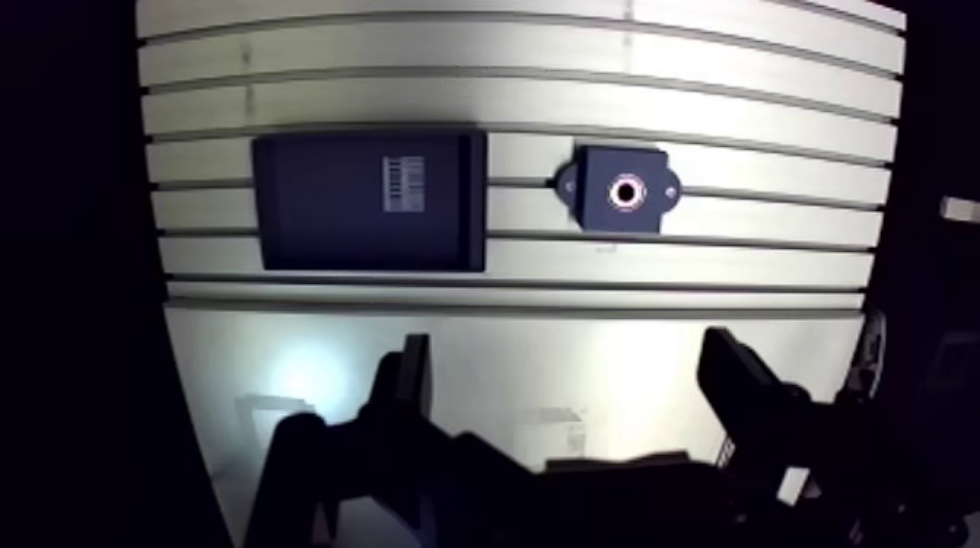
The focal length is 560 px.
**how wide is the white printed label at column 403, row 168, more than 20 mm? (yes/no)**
yes

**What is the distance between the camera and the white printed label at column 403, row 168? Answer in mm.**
approx. 491 mm

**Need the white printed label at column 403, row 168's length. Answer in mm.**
approx. 51 mm

